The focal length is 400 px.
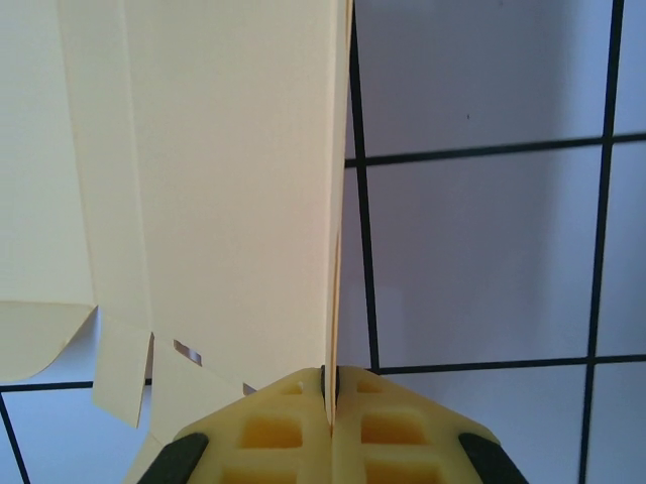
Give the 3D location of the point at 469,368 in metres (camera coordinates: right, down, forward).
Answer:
(0.070, 0.058, 0.189)

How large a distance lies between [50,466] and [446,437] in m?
0.252

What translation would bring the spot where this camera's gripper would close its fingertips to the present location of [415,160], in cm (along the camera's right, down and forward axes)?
(3.7, -7.0, 7.4)

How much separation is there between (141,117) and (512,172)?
0.153 meters

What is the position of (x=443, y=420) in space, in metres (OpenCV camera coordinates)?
(0.020, 0.029, 0.066)

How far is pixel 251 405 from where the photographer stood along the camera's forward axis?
2.86 inches

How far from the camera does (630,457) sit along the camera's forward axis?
0.195m

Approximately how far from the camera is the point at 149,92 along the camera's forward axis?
0.153 m

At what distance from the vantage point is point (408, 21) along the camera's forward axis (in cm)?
15.5

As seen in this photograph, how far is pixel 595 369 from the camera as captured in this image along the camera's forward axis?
0.185 m

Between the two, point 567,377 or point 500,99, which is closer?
point 500,99

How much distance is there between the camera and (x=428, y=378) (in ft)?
0.630

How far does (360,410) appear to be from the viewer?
0.231 ft

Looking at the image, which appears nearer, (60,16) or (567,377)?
(60,16)

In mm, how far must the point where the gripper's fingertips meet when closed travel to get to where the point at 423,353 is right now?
108

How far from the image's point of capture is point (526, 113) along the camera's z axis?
16.0 cm

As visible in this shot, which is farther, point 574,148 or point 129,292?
point 129,292

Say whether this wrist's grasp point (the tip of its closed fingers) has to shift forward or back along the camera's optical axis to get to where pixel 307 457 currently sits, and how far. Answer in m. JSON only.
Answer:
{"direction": "back", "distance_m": 0.036}

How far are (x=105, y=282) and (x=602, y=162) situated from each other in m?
0.228

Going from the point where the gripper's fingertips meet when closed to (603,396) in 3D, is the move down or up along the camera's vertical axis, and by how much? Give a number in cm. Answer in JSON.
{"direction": "down", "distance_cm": 3.8}

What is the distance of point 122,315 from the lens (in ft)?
0.622

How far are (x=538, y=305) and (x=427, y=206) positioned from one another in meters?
0.069

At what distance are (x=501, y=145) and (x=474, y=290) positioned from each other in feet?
0.210

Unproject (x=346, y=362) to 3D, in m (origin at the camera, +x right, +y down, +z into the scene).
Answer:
(0.012, 0.056, 0.192)

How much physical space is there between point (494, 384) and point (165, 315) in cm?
15.7
